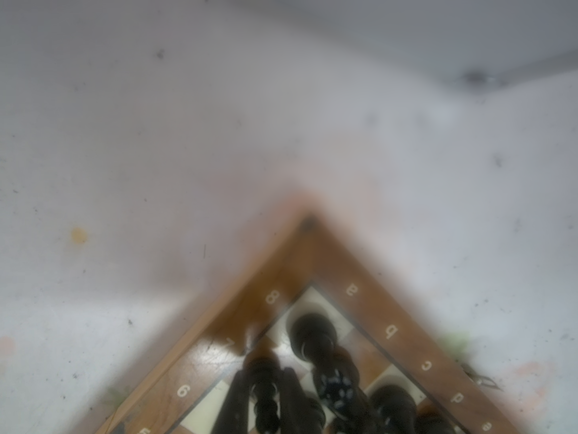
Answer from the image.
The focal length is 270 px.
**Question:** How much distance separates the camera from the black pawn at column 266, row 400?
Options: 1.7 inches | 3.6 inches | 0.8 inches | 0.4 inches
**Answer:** 3.6 inches

